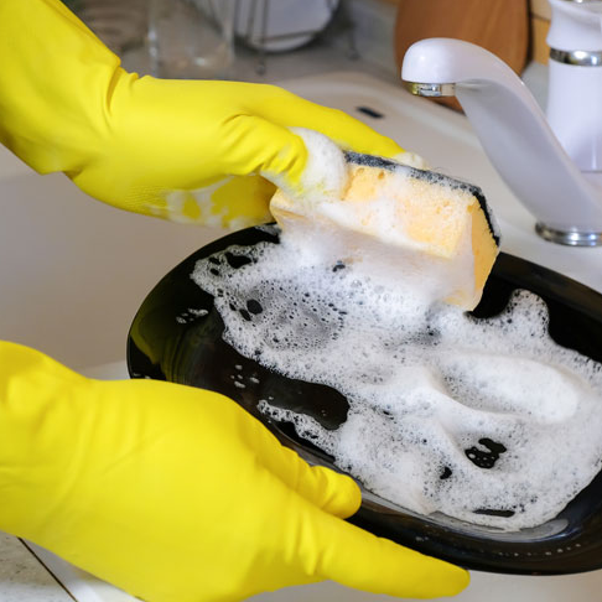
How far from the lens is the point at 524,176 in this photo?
0.91 meters

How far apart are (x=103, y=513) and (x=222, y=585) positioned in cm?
7

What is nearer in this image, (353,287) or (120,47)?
(353,287)

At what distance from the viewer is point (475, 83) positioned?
800mm

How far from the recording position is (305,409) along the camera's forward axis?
0.74 m

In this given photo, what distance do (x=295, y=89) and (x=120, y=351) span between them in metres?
0.38

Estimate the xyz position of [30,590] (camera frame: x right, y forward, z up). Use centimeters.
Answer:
(-14, 59, -15)

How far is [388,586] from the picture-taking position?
56cm

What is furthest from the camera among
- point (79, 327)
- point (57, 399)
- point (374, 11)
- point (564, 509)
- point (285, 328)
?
point (374, 11)

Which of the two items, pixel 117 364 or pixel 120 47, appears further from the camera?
pixel 120 47

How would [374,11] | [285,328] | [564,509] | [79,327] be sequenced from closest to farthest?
[564,509] → [285,328] → [79,327] → [374,11]

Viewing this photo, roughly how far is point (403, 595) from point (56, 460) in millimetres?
182

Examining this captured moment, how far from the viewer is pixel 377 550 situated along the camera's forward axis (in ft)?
1.82

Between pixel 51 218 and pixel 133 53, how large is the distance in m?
0.37

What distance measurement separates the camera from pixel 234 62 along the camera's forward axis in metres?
1.43

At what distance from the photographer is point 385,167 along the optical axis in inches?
30.1

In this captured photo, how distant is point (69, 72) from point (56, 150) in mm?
56

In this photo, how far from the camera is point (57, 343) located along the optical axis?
111cm

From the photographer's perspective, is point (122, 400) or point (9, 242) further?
point (9, 242)

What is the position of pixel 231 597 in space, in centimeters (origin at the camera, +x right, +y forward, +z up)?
(-3, 56, -14)

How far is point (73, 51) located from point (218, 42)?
0.57 metres

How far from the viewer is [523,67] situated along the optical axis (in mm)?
1184

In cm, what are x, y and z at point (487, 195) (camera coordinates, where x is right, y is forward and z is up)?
(17, 106, 10)
